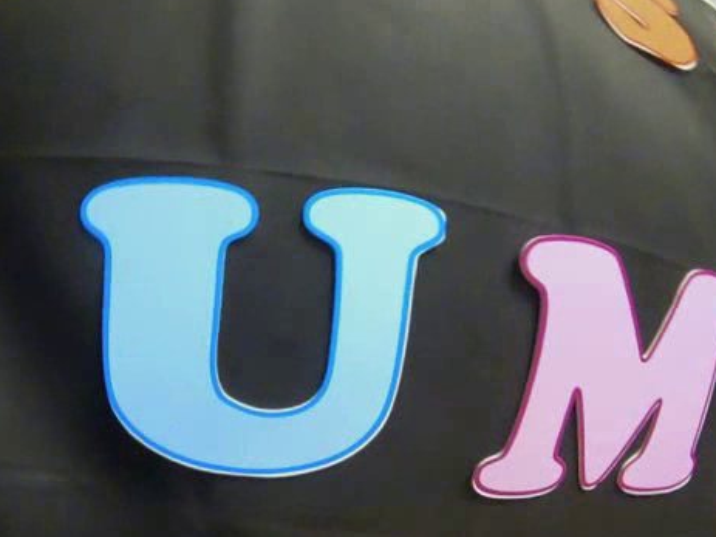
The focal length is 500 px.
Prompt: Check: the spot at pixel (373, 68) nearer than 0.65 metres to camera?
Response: yes

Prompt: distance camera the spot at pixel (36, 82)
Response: 0.397 metres

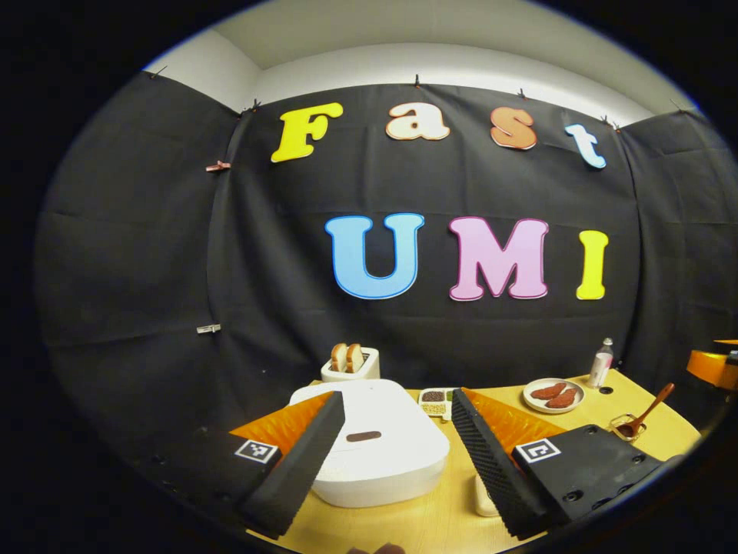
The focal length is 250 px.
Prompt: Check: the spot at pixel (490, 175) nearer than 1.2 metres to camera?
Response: yes

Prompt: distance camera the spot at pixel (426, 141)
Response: 0.745 metres

